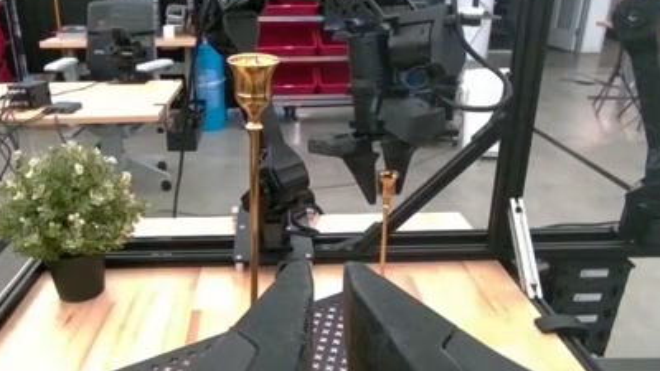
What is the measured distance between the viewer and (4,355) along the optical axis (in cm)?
60.4

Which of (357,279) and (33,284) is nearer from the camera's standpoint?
(357,279)

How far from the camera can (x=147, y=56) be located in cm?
321.1

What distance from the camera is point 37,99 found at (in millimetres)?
2165

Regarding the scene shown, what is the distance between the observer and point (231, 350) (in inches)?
2.66

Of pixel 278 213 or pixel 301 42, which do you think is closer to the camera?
pixel 278 213

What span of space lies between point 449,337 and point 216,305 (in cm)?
69.1

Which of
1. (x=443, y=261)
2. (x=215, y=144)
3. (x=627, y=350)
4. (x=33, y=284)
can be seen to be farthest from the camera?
(x=215, y=144)

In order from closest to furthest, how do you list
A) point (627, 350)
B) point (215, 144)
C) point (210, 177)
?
point (627, 350) < point (210, 177) < point (215, 144)

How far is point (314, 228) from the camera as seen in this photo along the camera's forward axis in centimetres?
92.3

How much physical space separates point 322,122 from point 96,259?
398.3 cm

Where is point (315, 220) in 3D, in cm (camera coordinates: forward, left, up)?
(93.5, 2.7, -6.1)

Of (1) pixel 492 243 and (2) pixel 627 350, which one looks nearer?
(1) pixel 492 243

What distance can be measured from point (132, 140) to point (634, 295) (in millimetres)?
3267

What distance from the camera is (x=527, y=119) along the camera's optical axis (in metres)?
0.810

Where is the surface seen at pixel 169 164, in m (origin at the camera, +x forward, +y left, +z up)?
(3.605, 1.112, 0.147)

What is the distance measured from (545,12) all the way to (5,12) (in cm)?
444.6

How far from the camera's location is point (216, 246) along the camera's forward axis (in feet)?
2.833

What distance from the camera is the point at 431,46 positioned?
58.1cm

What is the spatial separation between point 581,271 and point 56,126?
1.974m

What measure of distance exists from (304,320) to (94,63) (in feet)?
10.159

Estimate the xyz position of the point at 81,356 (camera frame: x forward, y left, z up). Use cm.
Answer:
(61.2, 29.9, -20.7)

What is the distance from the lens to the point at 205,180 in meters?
3.418
